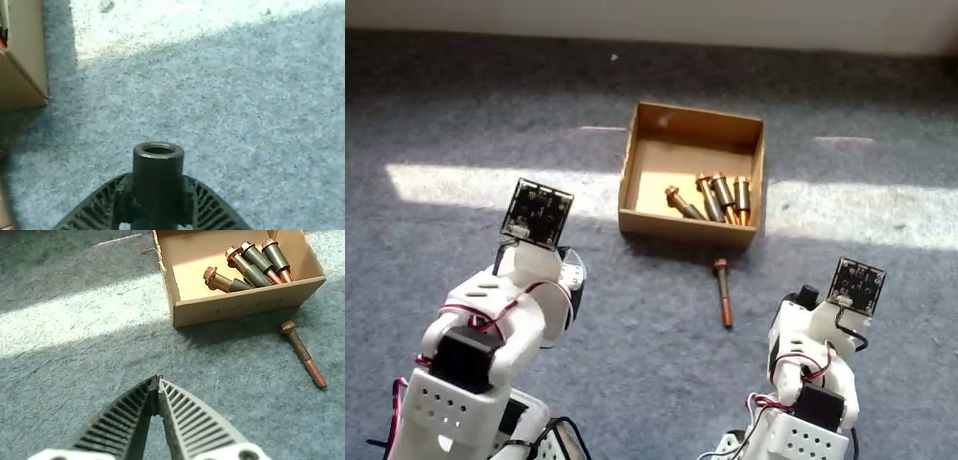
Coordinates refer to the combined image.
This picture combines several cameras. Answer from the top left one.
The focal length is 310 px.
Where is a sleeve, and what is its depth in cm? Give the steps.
Position in the image: (158, 165)
Opposite edges: (132, 194), (183, 194)
Apparent span = 183 − 132 = 51 px
Actual span ≈ 1.8 cm
Depth = focal length × actual span / apparent span = 310 × 1.8 / 51 = 10.9 cm
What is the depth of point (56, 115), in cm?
18.0
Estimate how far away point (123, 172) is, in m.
0.167
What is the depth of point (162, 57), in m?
0.194
